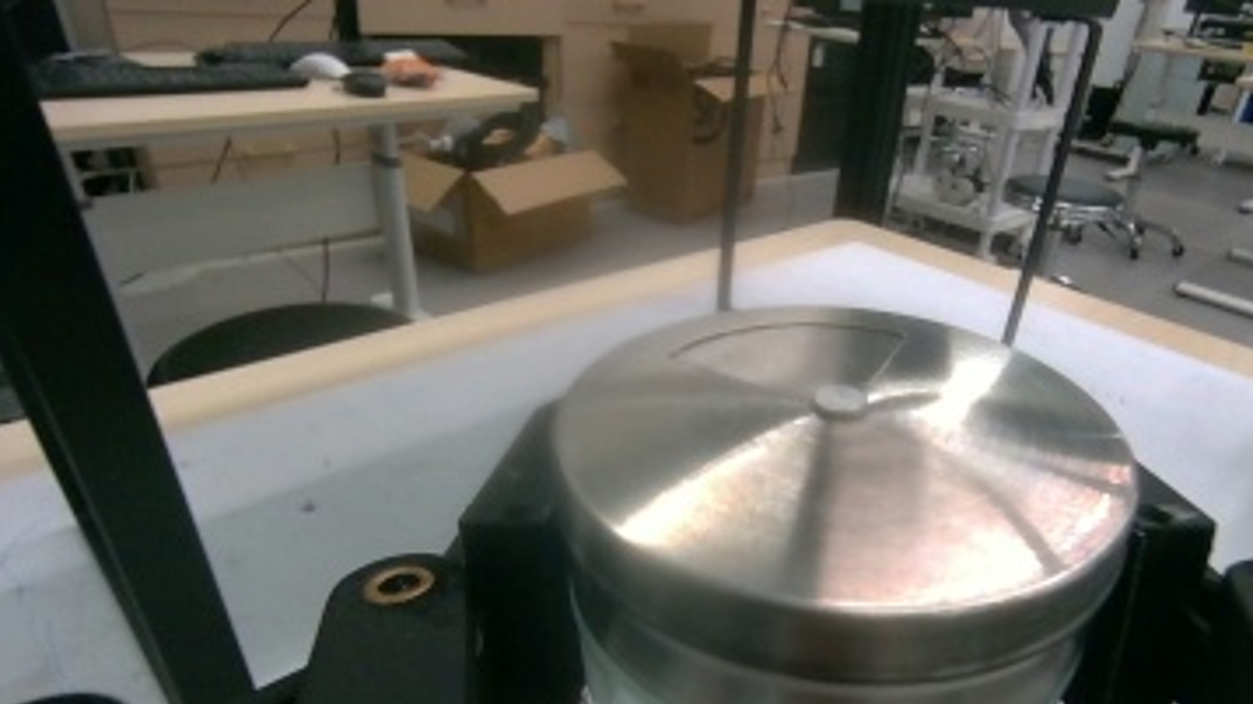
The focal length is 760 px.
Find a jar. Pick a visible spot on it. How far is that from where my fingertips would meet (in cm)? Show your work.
Where the fingertips would meet: pixel (787, 472), depth ≈ 11.4 cm
Jar: pixel (848, 485), depth ≈ 7.4 cm
Forward = object depth - fingertip depth = 7.4 - 11.4 = -4.0 cm
Right of the fingertips ≈ 0.3 cm
Down from the fingertips ≈ -0.1 cm
Distance = sqrt(forward^2 + right^2 + down^2) = sqrt((-4.0)^2 + 0.3^2 + (-0.1)^2) = 4.0 cm
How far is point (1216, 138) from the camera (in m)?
4.462
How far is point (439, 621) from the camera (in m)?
0.068
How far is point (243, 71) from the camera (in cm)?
123.4
